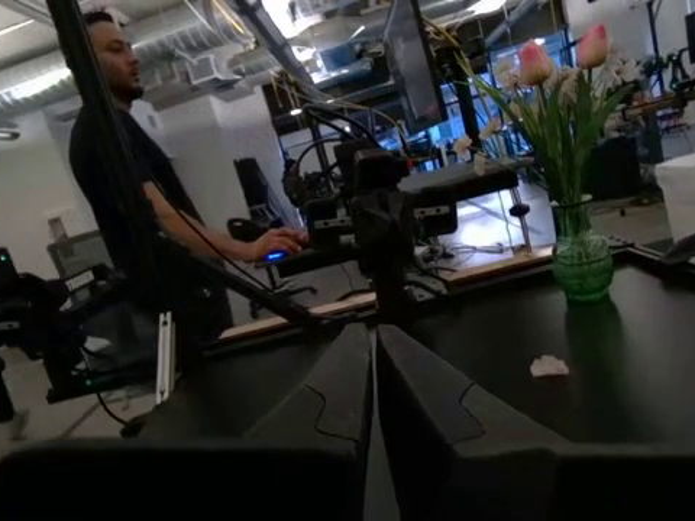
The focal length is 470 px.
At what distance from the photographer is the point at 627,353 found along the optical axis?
0.480 metres

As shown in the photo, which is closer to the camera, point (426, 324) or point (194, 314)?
point (426, 324)

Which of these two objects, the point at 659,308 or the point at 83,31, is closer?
the point at 659,308

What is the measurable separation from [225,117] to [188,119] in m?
0.426

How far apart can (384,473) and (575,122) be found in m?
0.469

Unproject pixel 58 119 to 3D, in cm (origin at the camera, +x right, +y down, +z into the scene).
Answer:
(-306.9, -150.0, 485.6)

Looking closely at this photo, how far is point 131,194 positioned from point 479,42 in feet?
17.753

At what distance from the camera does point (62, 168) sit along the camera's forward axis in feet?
16.044

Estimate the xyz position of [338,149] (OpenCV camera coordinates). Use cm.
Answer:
(-1.4, -15.7, 66.8)

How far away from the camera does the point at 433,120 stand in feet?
4.125

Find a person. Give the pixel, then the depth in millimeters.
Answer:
(131, 172), 729 millimeters

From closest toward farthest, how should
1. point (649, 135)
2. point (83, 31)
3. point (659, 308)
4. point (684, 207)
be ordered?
point (659, 308), point (83, 31), point (684, 207), point (649, 135)

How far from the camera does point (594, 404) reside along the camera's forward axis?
0.416 meters

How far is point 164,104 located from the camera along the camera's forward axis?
17.915 feet

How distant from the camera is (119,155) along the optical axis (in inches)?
28.25

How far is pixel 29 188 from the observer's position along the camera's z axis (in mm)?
4822

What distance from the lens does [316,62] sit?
18.056 ft

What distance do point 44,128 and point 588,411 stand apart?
18.953 ft
